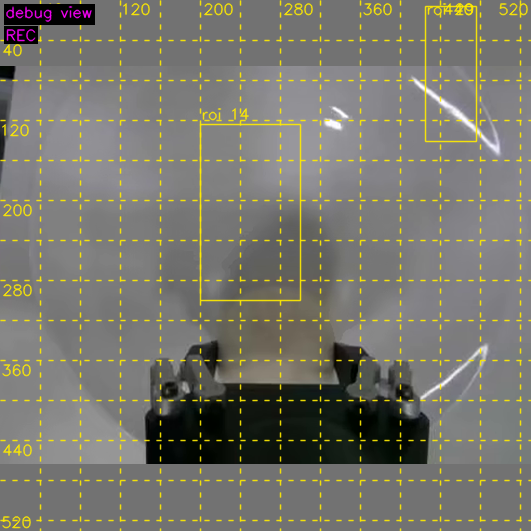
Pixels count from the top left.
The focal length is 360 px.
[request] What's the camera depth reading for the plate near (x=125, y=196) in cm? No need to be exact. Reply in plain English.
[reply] The range from the camera to the plate near (x=125, y=196) is 24 cm.
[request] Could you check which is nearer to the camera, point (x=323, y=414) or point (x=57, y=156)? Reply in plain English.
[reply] Of point (x=323, y=414) and point (x=57, y=156), the camera is closer to point (x=323, y=414).
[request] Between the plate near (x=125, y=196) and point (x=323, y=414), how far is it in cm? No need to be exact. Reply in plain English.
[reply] Measured point to point, point (x=323, y=414) and the plate near (x=125, y=196) are 18 cm apart.
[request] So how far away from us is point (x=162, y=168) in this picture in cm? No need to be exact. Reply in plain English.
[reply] The picture puts point (x=162, y=168) at a depth of 24 cm.
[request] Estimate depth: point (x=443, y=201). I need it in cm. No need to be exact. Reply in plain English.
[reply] Seen from the camera, point (x=443, y=201) lies at a depth of 26 cm.
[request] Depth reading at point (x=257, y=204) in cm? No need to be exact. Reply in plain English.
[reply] In camera coordinates, point (x=257, y=204) has a depth of 25 cm.
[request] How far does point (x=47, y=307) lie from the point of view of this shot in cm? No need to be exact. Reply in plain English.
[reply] In this image, the depth of point (x=47, y=307) is roughly 23 cm.
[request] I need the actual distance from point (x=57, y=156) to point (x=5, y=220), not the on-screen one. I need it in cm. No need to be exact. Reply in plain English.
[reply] The Euclidean distance from point (x=57, y=156) to point (x=5, y=220) measures 6 cm.
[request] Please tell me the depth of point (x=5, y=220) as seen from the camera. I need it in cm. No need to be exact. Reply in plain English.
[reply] The camera sees point (x=5, y=220) at a depth of 23 cm.
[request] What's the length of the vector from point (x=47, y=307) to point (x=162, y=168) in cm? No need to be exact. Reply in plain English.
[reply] From point (x=47, y=307) to point (x=162, y=168) it is 12 cm.
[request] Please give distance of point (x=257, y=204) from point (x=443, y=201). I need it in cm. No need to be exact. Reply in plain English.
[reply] Taking depth into account, point (x=257, y=204) and point (x=443, y=201) are 13 cm apart.
